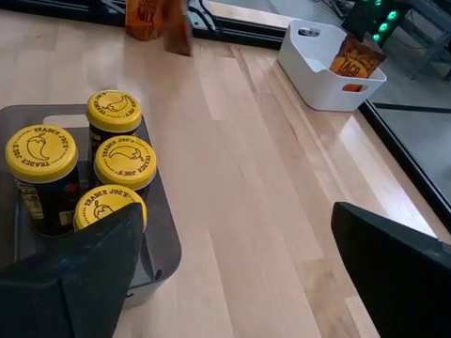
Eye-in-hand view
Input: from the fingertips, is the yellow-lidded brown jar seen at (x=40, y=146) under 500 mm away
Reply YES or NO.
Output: YES
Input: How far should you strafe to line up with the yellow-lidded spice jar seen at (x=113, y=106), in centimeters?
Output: Close to 9.9 cm left.
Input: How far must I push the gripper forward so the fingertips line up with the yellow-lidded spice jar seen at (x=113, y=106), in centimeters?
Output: About 19.0 cm along the axis.
